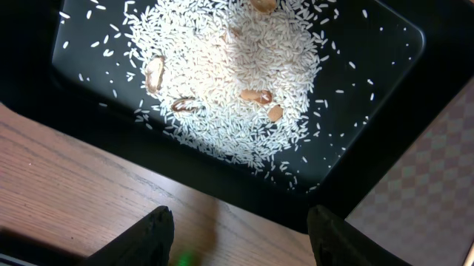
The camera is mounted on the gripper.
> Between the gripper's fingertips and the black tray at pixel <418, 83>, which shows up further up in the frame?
The black tray at pixel <418, 83>.
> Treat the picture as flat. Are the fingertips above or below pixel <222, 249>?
Above.
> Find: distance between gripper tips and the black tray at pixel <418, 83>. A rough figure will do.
174 mm.
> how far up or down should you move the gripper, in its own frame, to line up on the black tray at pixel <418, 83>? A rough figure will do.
Up: 27 mm.
